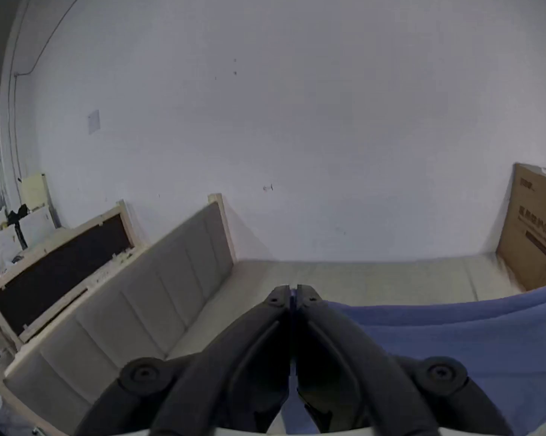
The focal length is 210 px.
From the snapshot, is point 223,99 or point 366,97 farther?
point 223,99

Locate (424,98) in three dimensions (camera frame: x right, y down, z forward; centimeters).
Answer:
(59.8, -47.0, 61.1)

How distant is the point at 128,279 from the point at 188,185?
0.66 meters

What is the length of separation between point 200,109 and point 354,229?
0.93 m

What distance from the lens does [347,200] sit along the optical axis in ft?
2.94

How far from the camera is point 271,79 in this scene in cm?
76.2

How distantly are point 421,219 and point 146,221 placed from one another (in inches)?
65.57

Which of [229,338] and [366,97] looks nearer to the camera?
[229,338]

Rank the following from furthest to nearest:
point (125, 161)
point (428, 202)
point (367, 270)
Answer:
point (125, 161) > point (367, 270) > point (428, 202)

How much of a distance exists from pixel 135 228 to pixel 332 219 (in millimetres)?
1404

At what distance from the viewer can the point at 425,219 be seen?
81.8cm

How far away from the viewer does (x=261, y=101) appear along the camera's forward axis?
814 mm

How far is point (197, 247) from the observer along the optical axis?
35.10 inches

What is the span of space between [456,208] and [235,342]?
1.10 m

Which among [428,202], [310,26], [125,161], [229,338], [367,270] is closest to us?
[229,338]

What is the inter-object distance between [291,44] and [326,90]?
0.25m

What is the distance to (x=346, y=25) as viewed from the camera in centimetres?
57.3

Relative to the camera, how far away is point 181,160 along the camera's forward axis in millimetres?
1053

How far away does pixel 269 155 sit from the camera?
0.91m

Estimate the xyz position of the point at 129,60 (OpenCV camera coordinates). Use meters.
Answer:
(-0.910, -0.921, 0.872)

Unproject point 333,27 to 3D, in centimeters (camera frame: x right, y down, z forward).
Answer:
(22.5, -75.2, 59.2)

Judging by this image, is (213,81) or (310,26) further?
(213,81)

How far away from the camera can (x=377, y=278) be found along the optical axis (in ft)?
2.81
